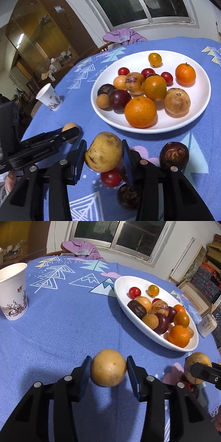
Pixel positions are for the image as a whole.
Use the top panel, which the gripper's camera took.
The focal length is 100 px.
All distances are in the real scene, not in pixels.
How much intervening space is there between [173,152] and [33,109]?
82.03 inches

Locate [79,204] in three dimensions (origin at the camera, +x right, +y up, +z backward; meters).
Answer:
(-0.050, -0.157, -0.117)

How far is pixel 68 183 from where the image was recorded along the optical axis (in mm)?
60

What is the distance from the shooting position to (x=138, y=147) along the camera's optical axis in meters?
0.15

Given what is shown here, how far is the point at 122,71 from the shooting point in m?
0.25

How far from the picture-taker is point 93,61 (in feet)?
1.60

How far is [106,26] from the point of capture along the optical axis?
3.508ft

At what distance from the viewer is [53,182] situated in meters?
0.05

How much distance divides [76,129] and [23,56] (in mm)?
2108

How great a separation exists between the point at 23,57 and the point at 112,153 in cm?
223.0

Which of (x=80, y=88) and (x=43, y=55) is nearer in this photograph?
(x=80, y=88)

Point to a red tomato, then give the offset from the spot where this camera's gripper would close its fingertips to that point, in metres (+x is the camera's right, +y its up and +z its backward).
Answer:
(111, 177), offset (0.009, -0.042, 0.012)

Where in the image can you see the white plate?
(201, 95)

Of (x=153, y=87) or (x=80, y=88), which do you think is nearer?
(x=153, y=87)

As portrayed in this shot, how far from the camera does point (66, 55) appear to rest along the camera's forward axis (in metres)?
1.25

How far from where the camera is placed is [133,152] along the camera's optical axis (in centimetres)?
9.2

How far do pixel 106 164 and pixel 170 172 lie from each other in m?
0.06

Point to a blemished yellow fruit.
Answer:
[104,151]

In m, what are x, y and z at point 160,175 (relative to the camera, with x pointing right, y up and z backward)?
(0.040, -0.050, -0.064)

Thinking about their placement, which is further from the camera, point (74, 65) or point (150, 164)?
point (74, 65)
